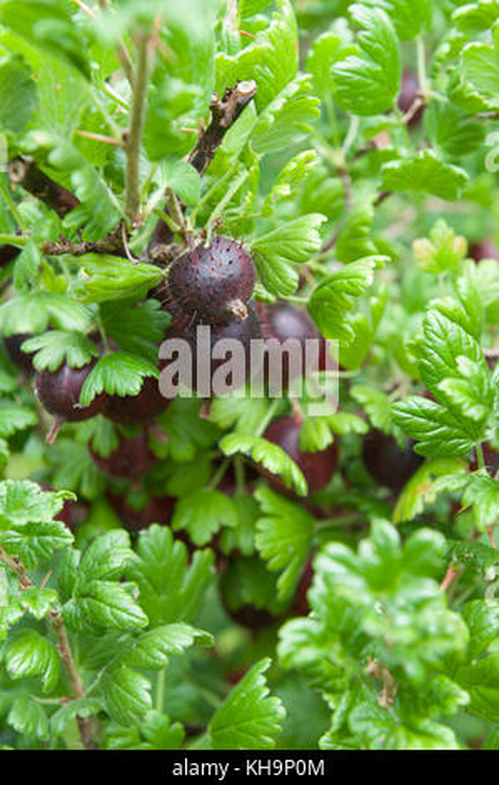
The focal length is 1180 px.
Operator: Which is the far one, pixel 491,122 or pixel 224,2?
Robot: Pixel 491,122
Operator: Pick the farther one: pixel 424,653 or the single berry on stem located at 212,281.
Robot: The single berry on stem located at 212,281
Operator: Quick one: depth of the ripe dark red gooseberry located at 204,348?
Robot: Roughly 0.242m
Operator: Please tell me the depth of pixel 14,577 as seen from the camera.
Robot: Roughly 0.232m
